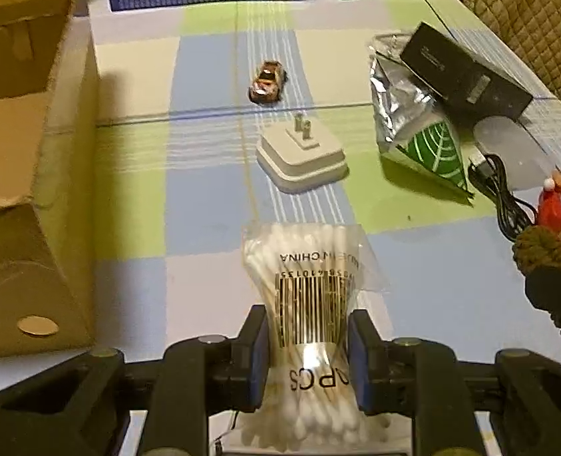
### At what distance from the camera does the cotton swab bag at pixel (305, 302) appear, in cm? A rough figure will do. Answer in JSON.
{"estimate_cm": 15}

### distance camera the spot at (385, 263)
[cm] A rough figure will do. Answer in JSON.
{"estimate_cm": 36}

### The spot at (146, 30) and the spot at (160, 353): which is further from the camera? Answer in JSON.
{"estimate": "spot at (146, 30)"}

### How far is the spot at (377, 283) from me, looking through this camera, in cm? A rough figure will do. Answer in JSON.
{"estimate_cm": 34}

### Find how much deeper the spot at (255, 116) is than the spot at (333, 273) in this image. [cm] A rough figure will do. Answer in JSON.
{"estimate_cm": 33}

